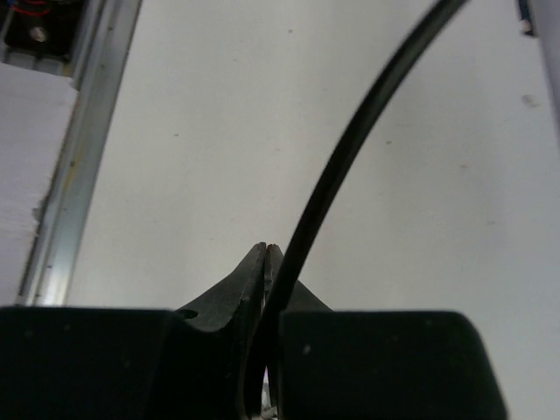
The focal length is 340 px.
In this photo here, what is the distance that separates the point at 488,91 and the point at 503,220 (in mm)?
231

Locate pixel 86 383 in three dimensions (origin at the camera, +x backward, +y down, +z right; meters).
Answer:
(-0.030, 0.015, -0.017)

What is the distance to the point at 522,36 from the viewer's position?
0.641 m

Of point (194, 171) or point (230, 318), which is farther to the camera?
point (194, 171)

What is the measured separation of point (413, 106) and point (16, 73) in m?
0.526

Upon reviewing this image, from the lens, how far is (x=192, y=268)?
14.88 inches

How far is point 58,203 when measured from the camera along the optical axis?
36.4 cm

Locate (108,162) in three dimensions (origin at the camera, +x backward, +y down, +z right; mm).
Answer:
(-388, -60, -195)

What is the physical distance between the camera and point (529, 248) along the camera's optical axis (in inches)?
19.78

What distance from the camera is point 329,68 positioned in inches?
19.86

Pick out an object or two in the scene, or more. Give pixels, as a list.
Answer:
- cord (344, 156)

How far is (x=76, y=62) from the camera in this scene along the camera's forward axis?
0.413 metres

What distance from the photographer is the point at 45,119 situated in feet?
1.253

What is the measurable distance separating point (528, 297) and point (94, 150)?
1.977 feet

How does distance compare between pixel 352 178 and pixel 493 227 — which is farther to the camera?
pixel 493 227

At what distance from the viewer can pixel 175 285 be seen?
1.209 feet

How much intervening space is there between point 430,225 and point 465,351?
476 mm

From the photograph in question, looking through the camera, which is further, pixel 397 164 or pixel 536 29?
pixel 536 29
